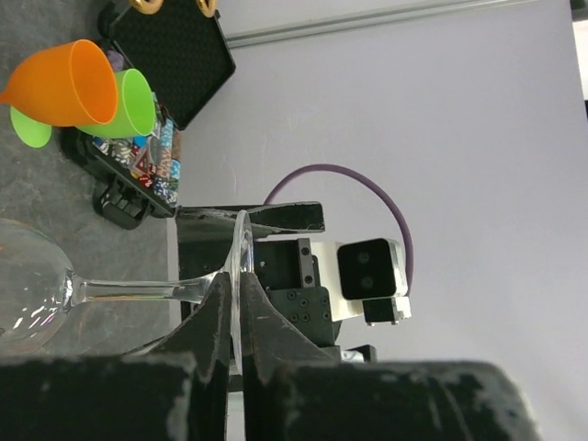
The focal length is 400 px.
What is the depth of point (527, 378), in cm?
79.3
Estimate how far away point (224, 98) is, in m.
1.004
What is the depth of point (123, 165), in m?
0.671
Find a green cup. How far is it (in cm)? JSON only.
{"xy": [130, 124], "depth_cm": 47.5}
